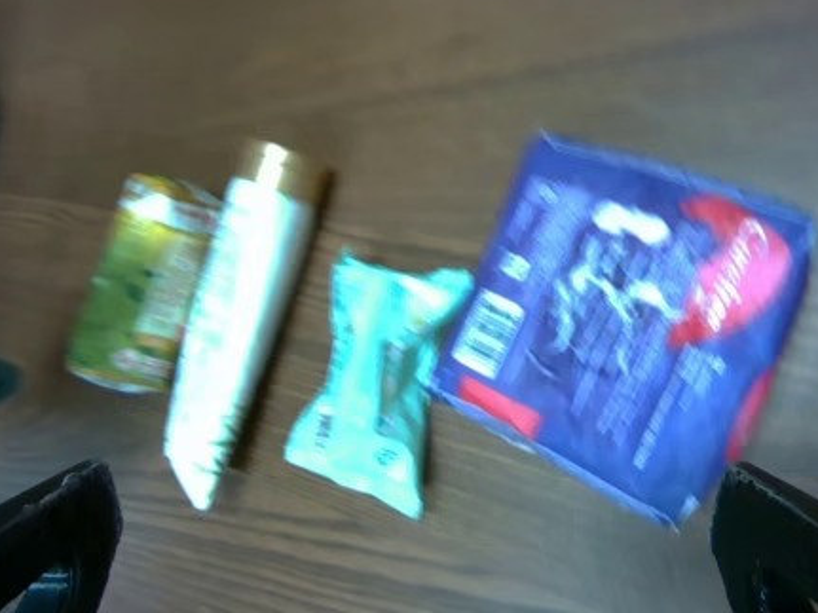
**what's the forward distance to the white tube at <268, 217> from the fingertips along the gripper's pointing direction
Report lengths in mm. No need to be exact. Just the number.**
259

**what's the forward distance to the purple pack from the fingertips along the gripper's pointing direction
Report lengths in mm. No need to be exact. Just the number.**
132

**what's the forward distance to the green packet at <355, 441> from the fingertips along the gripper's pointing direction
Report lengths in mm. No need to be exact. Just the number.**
177

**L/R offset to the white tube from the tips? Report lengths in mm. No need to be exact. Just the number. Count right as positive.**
-83

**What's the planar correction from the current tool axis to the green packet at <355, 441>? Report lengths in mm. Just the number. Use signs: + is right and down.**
(-30, 139)

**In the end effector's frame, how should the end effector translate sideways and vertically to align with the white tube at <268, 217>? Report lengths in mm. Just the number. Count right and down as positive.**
(-83, 48)

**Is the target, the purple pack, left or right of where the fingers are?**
right

